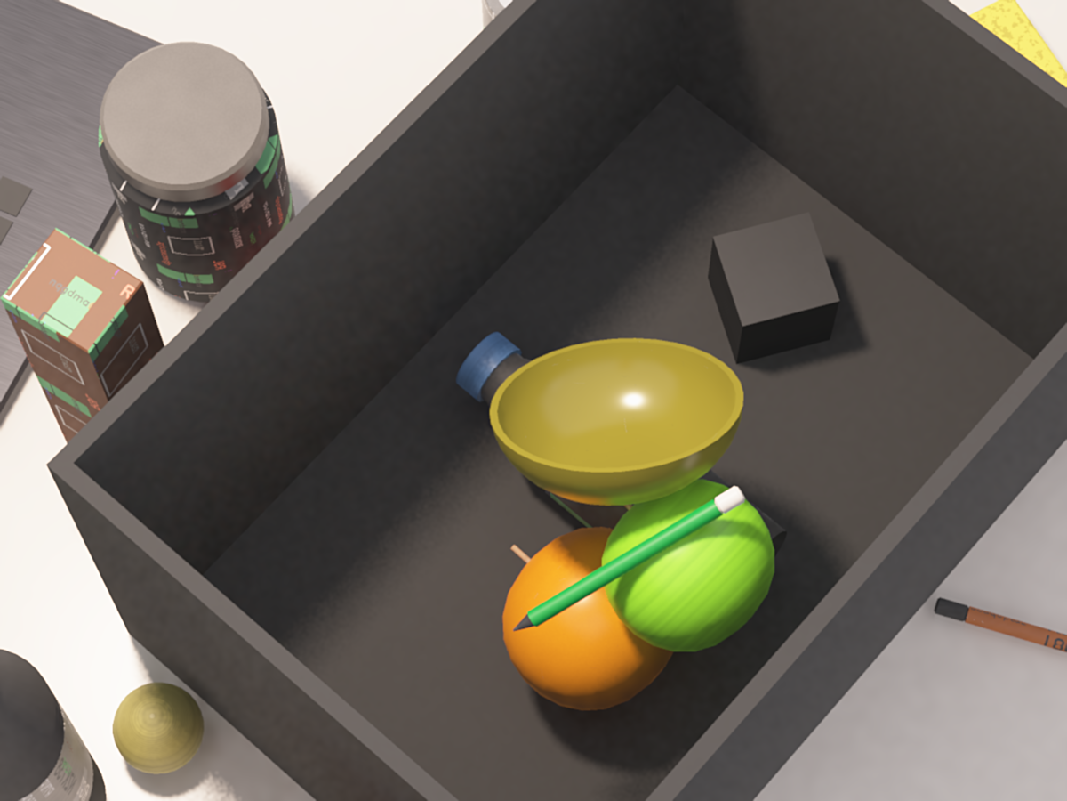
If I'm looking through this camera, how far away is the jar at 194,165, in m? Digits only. 1.203
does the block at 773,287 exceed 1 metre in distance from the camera Yes.
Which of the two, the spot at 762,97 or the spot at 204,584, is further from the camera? spot at 762,97
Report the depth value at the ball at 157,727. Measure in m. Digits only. 1.197
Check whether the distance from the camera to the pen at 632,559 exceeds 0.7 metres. Yes.
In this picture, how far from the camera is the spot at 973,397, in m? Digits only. 1.290
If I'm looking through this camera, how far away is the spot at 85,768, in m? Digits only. 1.170
